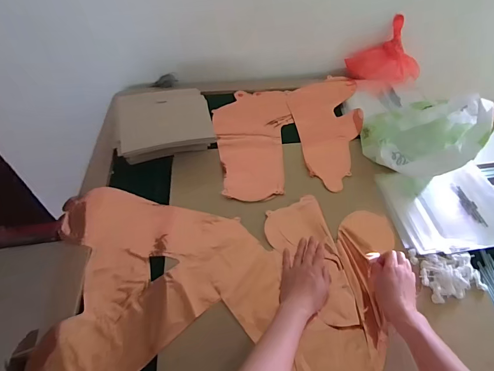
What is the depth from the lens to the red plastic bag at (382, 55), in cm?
101.4
